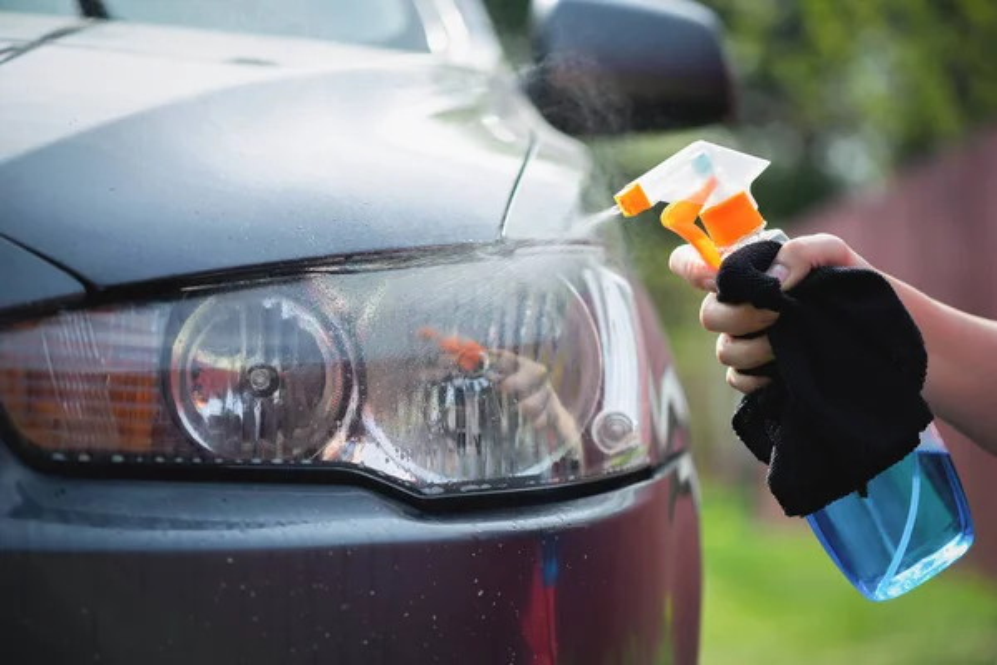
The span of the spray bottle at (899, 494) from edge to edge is 93 mm.
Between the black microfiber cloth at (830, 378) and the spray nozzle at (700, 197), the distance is 121 mm.
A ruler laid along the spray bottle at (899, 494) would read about 290 mm.
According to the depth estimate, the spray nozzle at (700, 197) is 1078 mm from the camera.
